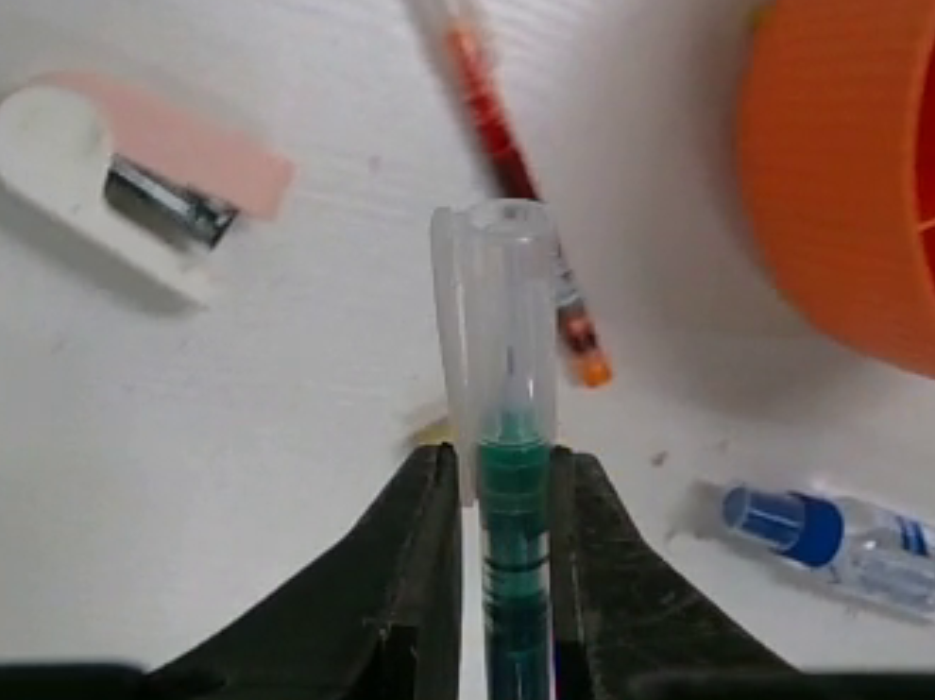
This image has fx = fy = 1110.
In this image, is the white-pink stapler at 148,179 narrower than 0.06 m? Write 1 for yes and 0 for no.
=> 1
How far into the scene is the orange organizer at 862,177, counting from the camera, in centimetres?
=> It's about 27.6 cm away.
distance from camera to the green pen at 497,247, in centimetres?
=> 13.1 cm or so.
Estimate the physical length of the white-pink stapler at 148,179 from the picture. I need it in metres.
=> It's about 0.054 m long.
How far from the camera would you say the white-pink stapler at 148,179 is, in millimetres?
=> 254 mm or so.
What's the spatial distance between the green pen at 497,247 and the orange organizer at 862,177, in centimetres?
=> They're about 17.0 cm apart.
